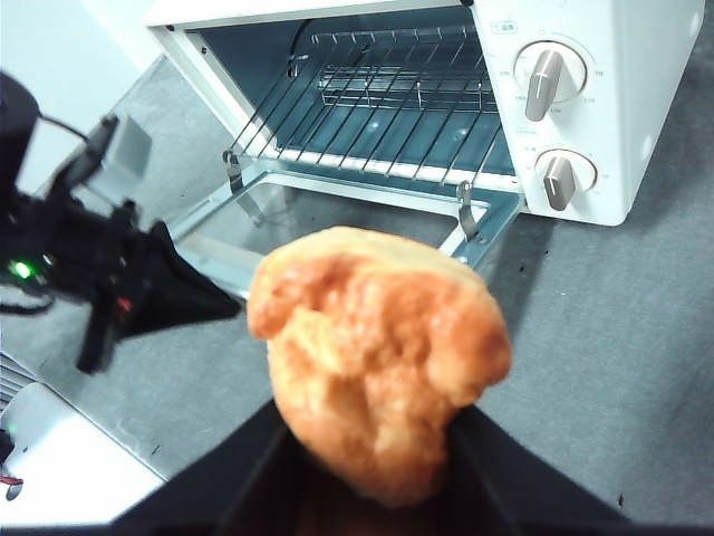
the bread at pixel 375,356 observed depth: 8cm
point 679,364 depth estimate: 30cm
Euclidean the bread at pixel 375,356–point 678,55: 38cm
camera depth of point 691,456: 27cm
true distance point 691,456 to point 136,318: 35cm
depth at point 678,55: 35cm
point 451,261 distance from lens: 10cm
